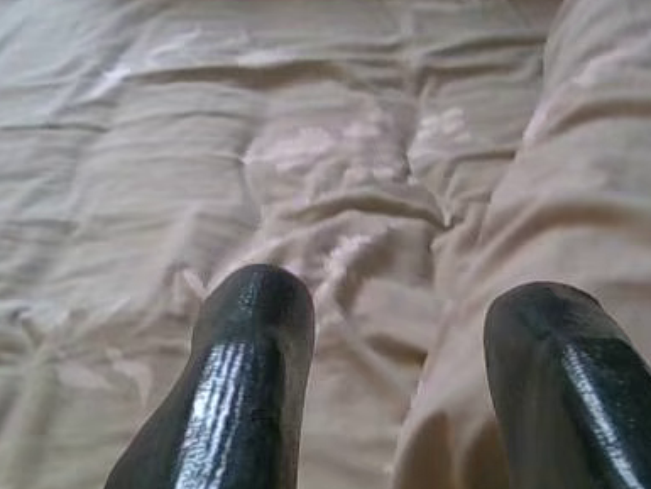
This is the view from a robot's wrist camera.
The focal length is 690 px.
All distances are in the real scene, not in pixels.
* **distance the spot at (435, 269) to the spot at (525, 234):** 13.8 cm
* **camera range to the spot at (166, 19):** 77.4 cm
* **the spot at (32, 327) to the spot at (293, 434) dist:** 42.1 cm
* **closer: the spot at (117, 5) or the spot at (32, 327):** the spot at (32, 327)
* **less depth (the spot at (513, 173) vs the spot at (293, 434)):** the spot at (293, 434)
